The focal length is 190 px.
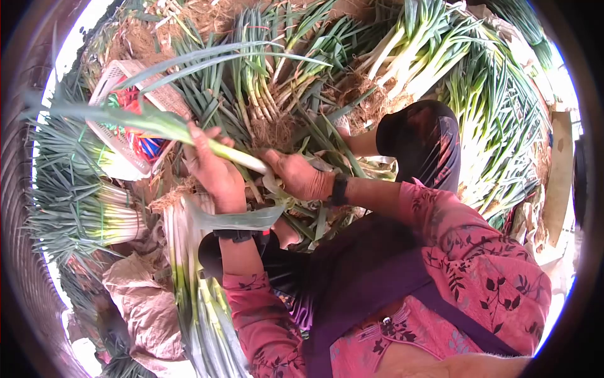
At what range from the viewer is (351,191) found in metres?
0.334

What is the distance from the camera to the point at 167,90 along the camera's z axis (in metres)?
0.726

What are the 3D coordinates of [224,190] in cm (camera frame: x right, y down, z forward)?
(-10.2, 1.0, 27.2)

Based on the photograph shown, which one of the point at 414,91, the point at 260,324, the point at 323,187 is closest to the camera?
the point at 260,324

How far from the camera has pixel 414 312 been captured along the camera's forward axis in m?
0.162

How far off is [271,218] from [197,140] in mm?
166

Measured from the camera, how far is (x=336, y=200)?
346 mm

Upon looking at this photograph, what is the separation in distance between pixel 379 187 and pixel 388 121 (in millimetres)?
236

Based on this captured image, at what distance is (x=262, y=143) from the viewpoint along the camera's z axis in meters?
0.744

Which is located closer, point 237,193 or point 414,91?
point 237,193

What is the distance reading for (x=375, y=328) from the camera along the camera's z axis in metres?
0.198

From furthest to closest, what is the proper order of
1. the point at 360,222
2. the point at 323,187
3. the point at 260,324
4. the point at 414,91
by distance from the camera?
the point at 414,91 → the point at 360,222 → the point at 323,187 → the point at 260,324

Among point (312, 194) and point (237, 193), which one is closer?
point (237, 193)

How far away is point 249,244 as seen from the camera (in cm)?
30.5

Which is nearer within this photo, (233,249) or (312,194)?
(233,249)

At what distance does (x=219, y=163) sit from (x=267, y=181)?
0.108 m

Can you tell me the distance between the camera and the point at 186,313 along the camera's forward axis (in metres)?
0.461

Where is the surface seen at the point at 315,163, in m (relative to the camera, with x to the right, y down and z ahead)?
(0.075, -0.073, 0.673)

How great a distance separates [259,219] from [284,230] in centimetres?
45.3

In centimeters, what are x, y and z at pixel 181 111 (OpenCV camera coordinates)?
(-53.9, -34.8, 76.5)

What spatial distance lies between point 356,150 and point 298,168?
37.1 cm

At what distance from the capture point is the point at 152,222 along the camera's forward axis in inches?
40.26

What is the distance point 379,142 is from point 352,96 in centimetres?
30.4
